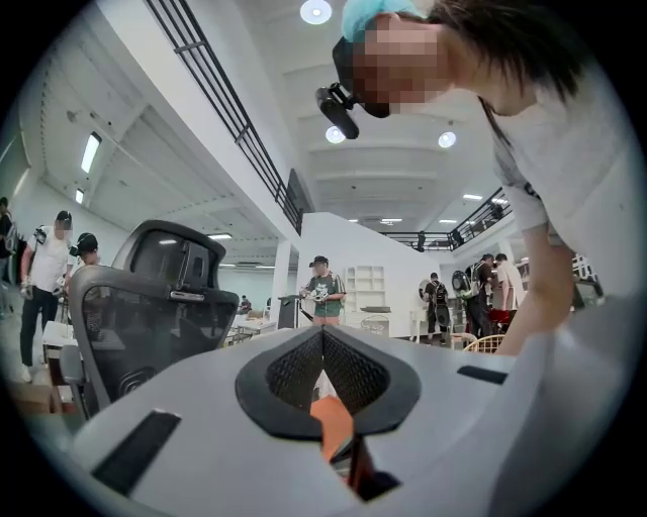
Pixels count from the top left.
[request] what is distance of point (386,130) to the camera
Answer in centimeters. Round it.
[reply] Depth: 334 cm.
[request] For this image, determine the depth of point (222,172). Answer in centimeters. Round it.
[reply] Its depth is about 152 cm.
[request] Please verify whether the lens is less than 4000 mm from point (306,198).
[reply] No
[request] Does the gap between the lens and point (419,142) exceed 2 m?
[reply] Yes
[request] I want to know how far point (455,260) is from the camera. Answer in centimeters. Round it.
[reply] The depth is 450 cm.
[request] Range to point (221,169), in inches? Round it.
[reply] It's about 58 in away.
